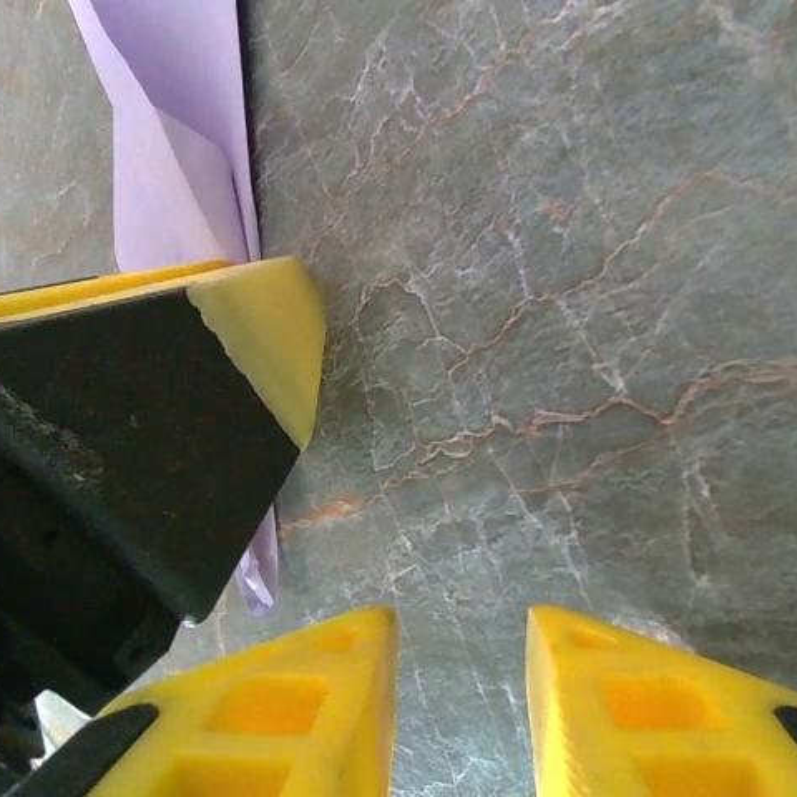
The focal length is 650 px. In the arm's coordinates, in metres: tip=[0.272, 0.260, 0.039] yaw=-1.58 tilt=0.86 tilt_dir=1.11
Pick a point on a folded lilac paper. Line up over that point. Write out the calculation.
Folded lilac paper: pixel (173, 135)
Where the gripper would land: (565, 590)
Error right in the picture ≈ -0.115 m
Error up in the picture ≈ 0.093 m
Picture right, in the arm's axes = (cos(yaw), sin(yaw)) = (cos(-1.58), sin(-1.58)) = (-0.009, -1.000)
Picture up, in the arm's axes = (-sin(yaw), cos(yaw)) = (1.000, -0.009)
Move = error right · picture right + error up · picture up = -0.115 · (-0.009, -1.000) + 0.093 · (1.000, -0.009) = (0.094, 0.114) m
Target = tip + move = (0.272, 0.260) + (0.094, 0.114) = (0.366, 0.374) m
Length of the move = √(0.094² + 0.114²) = 0.148 m
Lined up before moving (within 0.02 m)? 0.148 ≥ 0.02, so no
